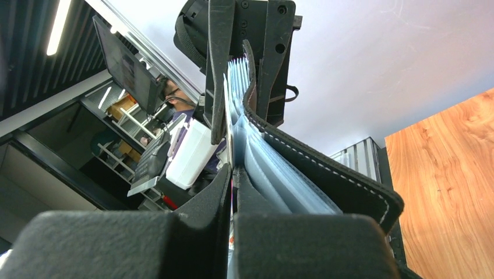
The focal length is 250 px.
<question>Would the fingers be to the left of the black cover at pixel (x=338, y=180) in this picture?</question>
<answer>yes</answer>
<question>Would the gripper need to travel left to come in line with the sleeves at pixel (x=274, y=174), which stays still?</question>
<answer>no</answer>
